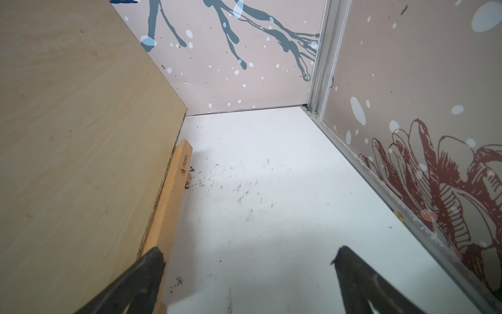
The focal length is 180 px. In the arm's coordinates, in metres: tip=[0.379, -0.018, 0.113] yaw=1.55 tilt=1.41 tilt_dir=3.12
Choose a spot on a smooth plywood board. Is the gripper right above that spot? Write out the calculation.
Smooth plywood board: at (93, 109)
Going straight down, the gripper lands: below the picture
Error right in the picture ≈ -0.140 m
Error up in the picture ≈ 0.098 m
Picture right, in the arm's axes = (cos(yaw), sin(yaw)) = (cos(1.55), sin(1.55)) = (0.021, 1.000)
Picture up, in the arm's axes = (-sin(yaw), cos(yaw)) = (-1.000, 0.021)
Move = error right * picture right + error up * picture up = -0.140 * (0.021, 1.000) + 0.098 * (-1.000, 0.021) = (-0.101, -0.138) m
New position = tip + move = (0.379, -0.018) + (-0.101, -0.138) = (0.278, -0.156) m
Length of the move = sqrt((-0.101)^2 + (-0.138)^2) = 0.171 m
Lined up (within 0.02 m)? 0.171 >= 0.02, so no
